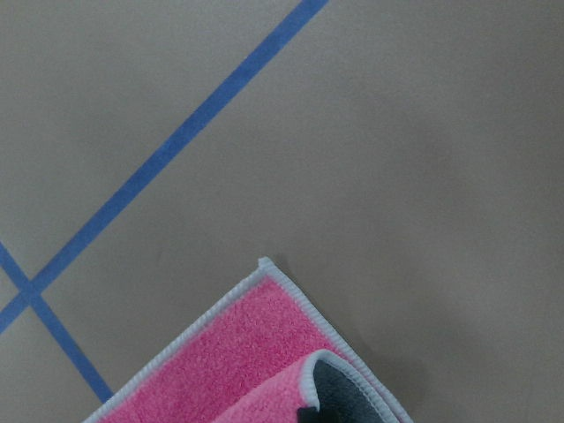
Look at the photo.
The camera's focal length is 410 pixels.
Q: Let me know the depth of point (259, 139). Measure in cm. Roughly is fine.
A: 21
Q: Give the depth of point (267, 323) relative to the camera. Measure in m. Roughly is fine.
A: 0.21
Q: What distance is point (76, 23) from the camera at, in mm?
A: 234
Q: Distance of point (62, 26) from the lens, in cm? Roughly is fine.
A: 24
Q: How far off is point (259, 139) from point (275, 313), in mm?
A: 92
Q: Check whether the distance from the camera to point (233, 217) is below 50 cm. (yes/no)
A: Yes
